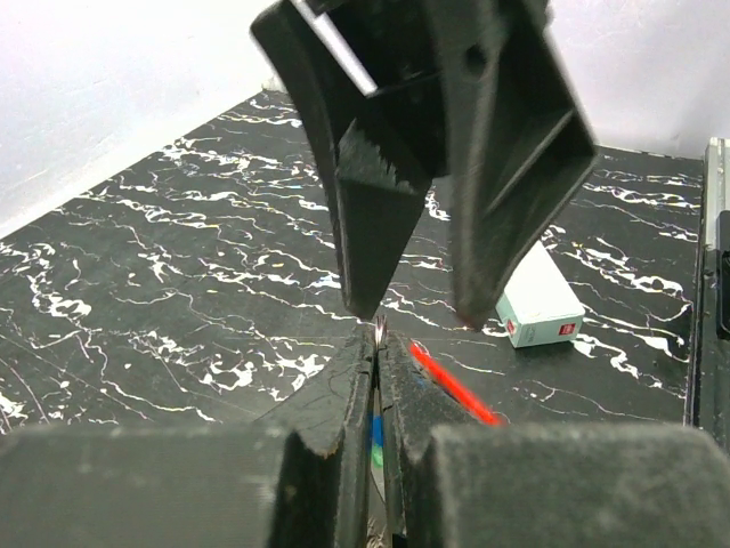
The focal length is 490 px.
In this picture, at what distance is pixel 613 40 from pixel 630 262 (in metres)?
0.332

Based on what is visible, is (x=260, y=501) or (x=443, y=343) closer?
(x=260, y=501)

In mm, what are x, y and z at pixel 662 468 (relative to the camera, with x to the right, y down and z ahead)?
(19, 12, 30)

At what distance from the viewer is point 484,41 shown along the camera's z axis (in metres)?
0.135

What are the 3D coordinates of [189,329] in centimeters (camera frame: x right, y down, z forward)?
(-15.5, 4.9, 44.4)

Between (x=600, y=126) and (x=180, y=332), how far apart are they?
2.038 ft

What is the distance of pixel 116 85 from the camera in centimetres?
66.9

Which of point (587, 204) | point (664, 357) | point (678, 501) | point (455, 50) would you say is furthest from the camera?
point (587, 204)

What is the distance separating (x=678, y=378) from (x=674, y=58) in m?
0.456

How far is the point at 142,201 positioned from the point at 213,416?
355 mm

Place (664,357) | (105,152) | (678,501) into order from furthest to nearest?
(105,152), (664,357), (678,501)

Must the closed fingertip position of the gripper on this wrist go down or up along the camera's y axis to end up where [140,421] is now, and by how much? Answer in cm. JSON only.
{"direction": "down", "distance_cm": 9.2}

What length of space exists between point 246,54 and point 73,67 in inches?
12.13

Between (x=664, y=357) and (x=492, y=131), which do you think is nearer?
(x=492, y=131)

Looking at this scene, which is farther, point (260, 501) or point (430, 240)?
point (430, 240)

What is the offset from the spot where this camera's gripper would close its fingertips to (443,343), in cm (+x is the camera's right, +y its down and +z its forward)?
(6.3, 3.9, 26.5)

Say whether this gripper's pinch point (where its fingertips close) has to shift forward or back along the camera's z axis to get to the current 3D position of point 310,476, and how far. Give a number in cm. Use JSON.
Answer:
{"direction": "back", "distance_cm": 10.6}

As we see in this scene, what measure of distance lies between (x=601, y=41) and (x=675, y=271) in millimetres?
346

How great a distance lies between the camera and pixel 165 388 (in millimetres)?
396

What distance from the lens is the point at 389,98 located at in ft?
0.650

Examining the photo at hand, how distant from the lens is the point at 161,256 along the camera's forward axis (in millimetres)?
530

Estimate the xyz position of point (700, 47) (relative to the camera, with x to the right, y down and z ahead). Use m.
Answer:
(0.418, -0.281, 0.593)

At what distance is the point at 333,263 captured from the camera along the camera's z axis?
1.652 ft

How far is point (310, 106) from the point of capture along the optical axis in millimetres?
188

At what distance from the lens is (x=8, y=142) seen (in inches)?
22.65

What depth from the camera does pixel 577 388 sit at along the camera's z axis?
0.370 metres

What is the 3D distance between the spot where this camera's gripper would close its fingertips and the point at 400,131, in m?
0.101
